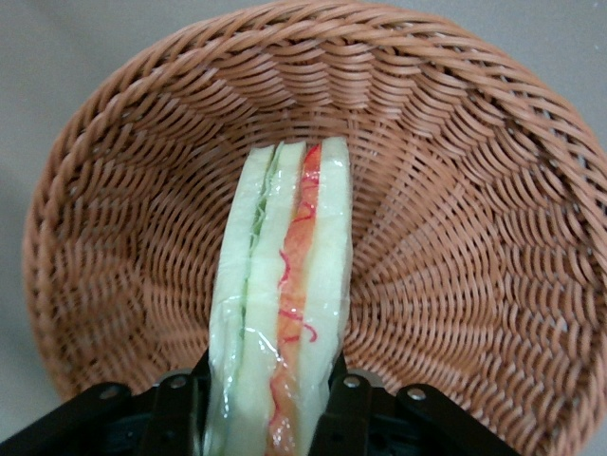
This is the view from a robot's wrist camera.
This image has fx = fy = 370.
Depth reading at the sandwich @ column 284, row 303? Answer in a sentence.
Its depth is about 0.123 metres.
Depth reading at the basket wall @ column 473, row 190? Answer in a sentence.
Its depth is about 0.191 metres.
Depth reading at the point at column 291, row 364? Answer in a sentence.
Its depth is about 0.118 metres.
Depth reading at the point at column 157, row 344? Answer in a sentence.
Its depth is about 0.236 metres.
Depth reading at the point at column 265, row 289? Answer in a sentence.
Its depth is about 0.125 metres.
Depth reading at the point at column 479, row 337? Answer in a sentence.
Its depth is about 0.216 metres.
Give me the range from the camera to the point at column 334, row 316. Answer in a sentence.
It's about 0.124 metres away.
